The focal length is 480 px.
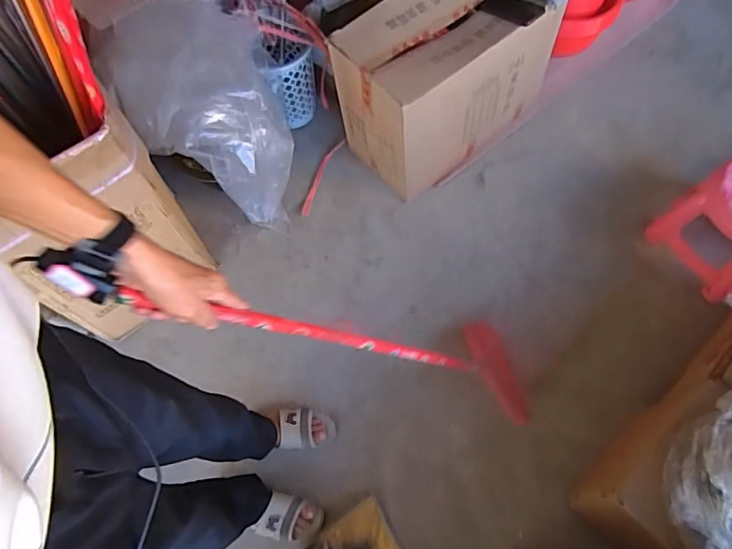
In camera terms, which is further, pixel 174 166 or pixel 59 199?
pixel 174 166

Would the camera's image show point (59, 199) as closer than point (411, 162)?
Yes

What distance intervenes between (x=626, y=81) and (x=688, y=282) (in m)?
0.78

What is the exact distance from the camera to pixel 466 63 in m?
1.23

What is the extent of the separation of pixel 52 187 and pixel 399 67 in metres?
0.99

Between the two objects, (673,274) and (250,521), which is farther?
(673,274)

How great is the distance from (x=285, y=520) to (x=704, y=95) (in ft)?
6.10

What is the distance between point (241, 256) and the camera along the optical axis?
152.1cm

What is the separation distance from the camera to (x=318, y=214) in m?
1.61

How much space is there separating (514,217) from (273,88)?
79.9 centimetres

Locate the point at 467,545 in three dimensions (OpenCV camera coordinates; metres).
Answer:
(0.245, 0.655, 1.087)

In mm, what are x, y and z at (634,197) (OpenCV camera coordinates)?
(819, -227, 1452)

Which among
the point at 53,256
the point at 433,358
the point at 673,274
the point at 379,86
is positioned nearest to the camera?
the point at 53,256

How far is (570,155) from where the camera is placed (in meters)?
1.57

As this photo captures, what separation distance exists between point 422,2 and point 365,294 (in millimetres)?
790

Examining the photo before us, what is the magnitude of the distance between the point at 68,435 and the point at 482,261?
1.17 metres

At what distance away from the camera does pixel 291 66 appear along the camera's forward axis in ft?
4.83

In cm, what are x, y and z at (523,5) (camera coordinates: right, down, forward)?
(41.0, -68.3, 130.3)

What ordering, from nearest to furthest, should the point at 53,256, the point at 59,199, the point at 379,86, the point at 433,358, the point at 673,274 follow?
the point at 59,199 < the point at 53,256 < the point at 433,358 < the point at 379,86 < the point at 673,274

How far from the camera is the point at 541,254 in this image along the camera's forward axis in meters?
1.41

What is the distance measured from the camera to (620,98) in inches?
65.80

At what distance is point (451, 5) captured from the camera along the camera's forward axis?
52.85 inches

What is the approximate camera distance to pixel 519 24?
1.24 metres
